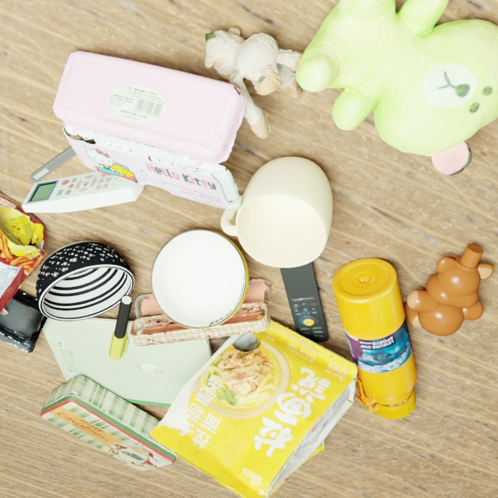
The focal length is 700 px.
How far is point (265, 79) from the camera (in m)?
0.637
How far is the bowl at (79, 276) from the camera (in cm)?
87.5
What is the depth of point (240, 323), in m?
0.875
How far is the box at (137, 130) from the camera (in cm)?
69.5
